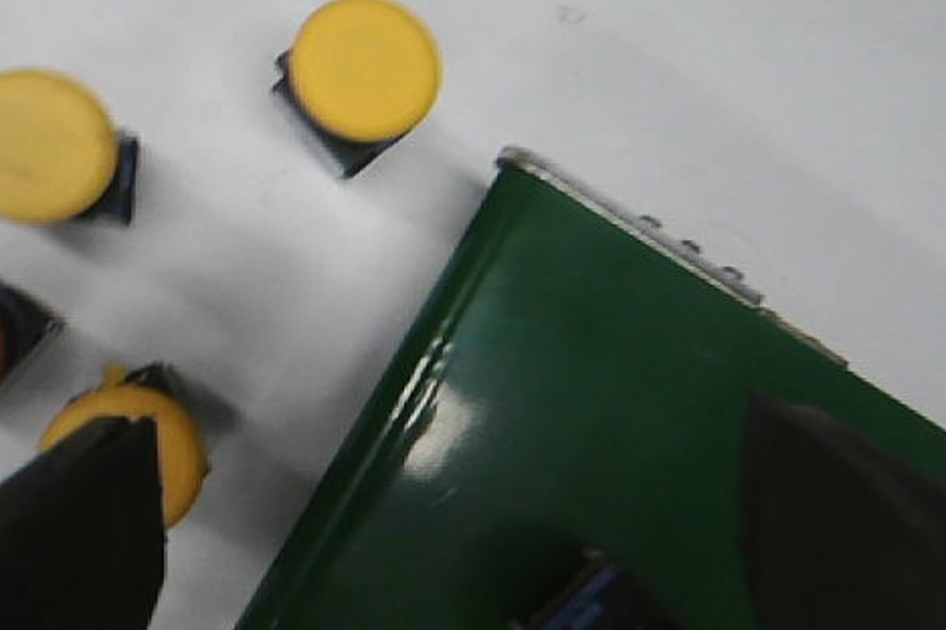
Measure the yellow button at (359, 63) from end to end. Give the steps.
Actual size: about 3.7 cm
Edges: (311, 15), (417, 121)
Apparent size = sqrt((417 - 311)^2 + (121 - 15)^2) = 150 px
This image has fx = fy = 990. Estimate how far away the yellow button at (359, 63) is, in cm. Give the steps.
Distance = focal length * actual size / apparent size = 990 * 3.7 / 150 = 24.4 cm
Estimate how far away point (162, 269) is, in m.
0.310
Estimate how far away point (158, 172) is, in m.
0.312
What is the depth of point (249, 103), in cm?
31.9
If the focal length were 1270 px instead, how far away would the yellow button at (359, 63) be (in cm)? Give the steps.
Distance = focal length * actual size / apparent size = 1270 * 3.7 / 150 = 31.3 cm
